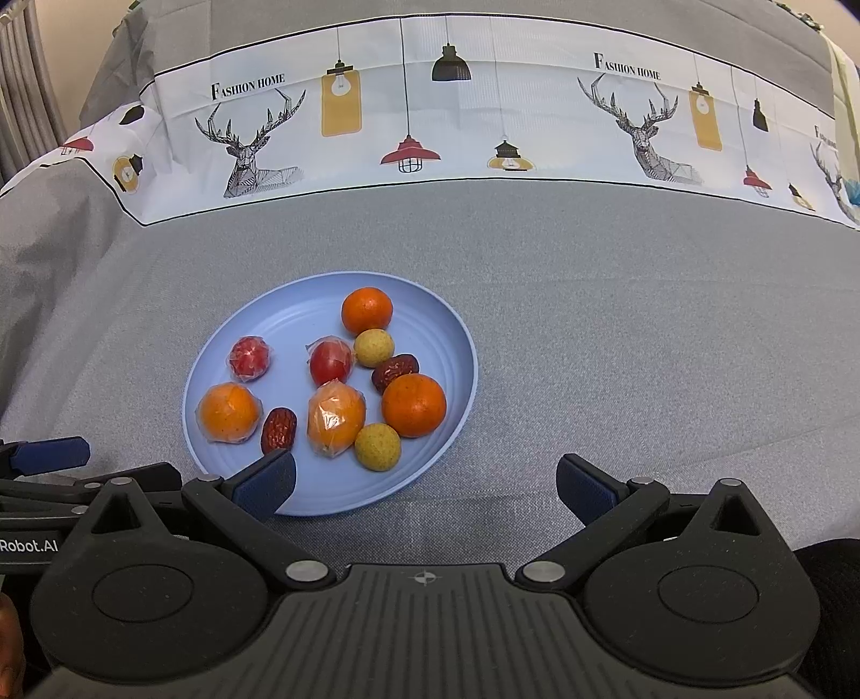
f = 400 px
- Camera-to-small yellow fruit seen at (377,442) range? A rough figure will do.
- 22 cm
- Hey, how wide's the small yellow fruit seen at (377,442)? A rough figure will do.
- 3 cm
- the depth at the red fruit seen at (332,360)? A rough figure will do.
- 26 cm
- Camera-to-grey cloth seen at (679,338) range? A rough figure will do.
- 29 cm
